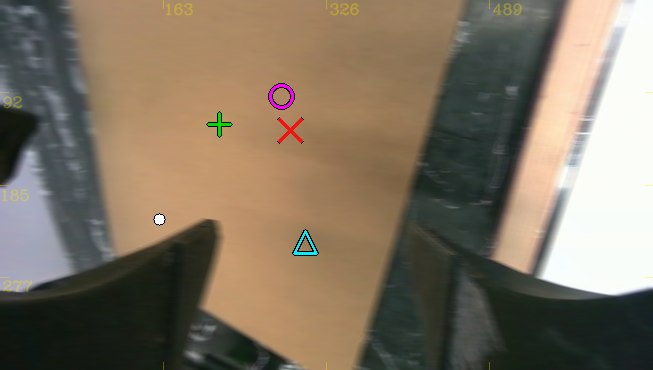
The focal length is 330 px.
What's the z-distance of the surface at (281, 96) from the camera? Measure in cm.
The surface at (281, 96) sits about 21.5 cm away.
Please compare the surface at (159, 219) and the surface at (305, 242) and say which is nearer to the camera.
Should be the surface at (305, 242).
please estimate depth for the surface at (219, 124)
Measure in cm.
24.7 cm, roughly.
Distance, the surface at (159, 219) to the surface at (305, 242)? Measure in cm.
Roughly 17.0 cm in a straight line.
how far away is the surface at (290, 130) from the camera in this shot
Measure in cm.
It's roughly 22.0 cm from the lens.
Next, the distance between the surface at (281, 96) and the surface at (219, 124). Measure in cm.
About 6.1 cm, straight-line.
